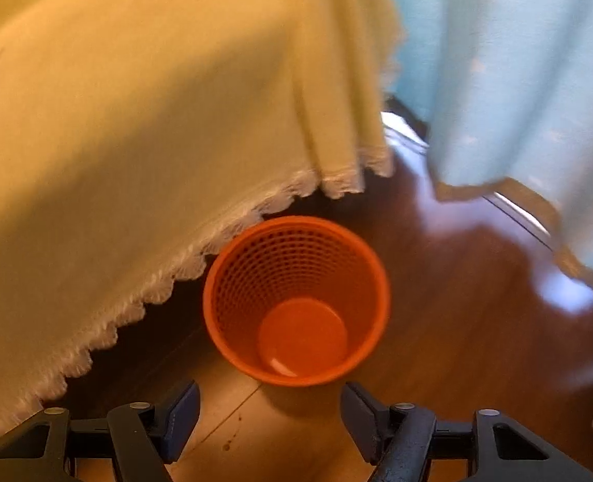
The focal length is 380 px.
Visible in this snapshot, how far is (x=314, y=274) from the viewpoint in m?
0.536

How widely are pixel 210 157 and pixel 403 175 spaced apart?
1.363 feet

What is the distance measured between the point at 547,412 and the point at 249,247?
53.4cm

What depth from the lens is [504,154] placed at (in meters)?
0.548

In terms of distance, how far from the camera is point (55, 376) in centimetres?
44.3

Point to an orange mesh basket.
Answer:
(296, 300)

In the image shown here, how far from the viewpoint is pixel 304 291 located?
0.571 m

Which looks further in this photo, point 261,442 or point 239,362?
point 261,442

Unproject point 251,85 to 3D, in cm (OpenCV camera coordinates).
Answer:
(-4.7, -17.7, 41.1)

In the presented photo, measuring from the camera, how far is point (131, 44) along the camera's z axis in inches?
12.97

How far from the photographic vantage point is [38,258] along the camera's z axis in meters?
0.337

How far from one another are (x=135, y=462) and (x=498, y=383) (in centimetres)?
59.7

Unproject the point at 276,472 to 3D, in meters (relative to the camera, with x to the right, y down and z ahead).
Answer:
(-0.023, 0.312, 0.456)

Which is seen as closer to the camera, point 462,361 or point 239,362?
point 239,362

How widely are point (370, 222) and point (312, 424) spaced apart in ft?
1.142

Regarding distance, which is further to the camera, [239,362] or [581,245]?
[581,245]

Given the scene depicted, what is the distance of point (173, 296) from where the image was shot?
1.916 ft

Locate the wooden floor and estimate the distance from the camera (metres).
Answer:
(477, 310), 0.577 metres

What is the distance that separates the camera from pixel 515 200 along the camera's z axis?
615mm
